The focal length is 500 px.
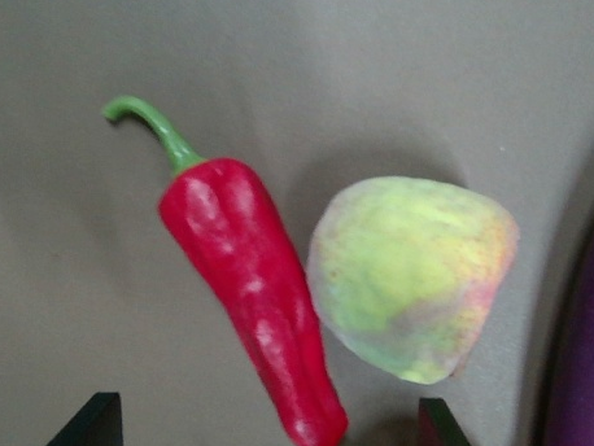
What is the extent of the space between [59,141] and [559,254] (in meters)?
0.22

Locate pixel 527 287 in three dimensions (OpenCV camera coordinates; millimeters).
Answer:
(99, 28, 215)

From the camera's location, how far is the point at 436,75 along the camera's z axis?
0.20 meters

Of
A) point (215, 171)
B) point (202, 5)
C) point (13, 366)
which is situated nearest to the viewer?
point (215, 171)

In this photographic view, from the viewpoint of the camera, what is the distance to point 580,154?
20.6 cm

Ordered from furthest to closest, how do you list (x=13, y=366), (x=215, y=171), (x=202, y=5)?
(x=13, y=366)
(x=202, y=5)
(x=215, y=171)

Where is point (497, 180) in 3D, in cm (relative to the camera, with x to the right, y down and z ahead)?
(8.4, -1.8, 20.9)

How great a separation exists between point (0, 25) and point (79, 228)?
90 mm

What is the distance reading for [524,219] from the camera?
21.0 centimetres

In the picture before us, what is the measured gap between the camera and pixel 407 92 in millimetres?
206

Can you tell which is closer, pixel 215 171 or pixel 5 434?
pixel 215 171

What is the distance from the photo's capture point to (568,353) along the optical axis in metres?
0.20

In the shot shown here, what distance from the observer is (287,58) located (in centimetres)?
20.7

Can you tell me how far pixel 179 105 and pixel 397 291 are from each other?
0.12 metres

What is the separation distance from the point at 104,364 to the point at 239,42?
0.16 metres

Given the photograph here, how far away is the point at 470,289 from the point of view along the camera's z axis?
0.14 m

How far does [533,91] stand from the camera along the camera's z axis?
20.3cm

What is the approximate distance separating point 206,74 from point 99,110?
0.160ft

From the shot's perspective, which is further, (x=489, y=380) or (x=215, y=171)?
(x=489, y=380)

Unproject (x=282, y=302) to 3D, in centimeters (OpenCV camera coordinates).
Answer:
(-0.5, 3.0, 18.7)

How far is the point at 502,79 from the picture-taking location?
20.3 centimetres

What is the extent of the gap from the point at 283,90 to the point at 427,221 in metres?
0.09
